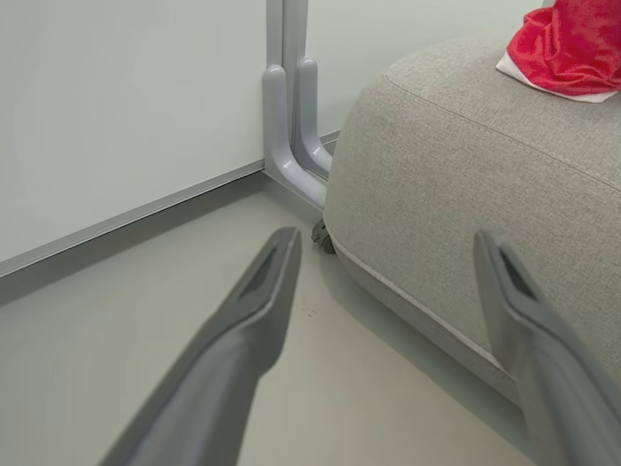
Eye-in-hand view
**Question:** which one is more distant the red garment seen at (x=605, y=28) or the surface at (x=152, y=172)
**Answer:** surface at (x=152, y=172)

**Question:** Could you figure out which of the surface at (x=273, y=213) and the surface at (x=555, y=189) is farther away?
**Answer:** surface at (x=273, y=213)

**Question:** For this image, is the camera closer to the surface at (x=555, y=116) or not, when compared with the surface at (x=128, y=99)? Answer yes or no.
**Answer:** yes

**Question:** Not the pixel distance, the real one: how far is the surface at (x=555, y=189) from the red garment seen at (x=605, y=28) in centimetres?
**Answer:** 15.9

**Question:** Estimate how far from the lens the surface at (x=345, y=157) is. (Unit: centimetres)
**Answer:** 48.5

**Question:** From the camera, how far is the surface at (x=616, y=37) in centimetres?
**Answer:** 33.7

